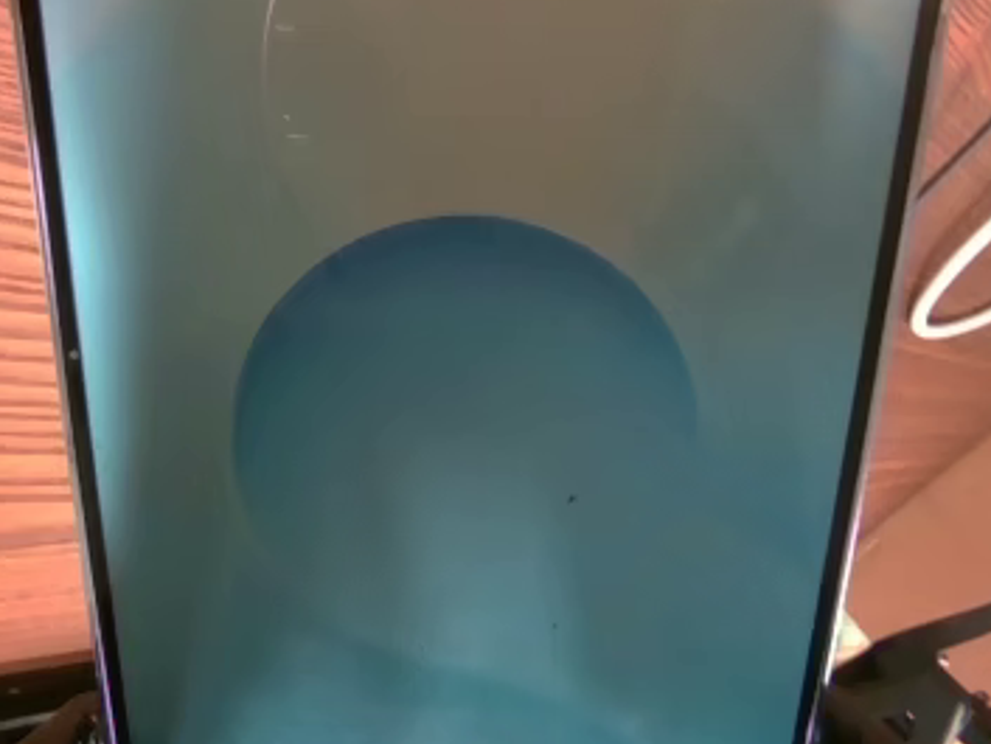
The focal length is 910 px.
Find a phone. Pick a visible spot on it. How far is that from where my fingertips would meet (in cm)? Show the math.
Where the fingertips would meet: pixel (448, 740), depth ≈ 9.5 cm
Phone: pixel (475, 158), depth ≈ 7.1 cm
Ahead = object depth - fingertip depth = 7.1 - 9.5 = -2.4 cm
Right of the fingertips ≈ 0.2 cm
Down from the fingertips ≈ -5.4 cm
Total distance = √(ahead² + right² + down²) = √((-2.4)² + 0.2² + (-5.4)²) = 5.9 cm
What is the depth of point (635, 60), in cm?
6.9
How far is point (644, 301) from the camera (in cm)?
7.5
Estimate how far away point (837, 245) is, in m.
0.074
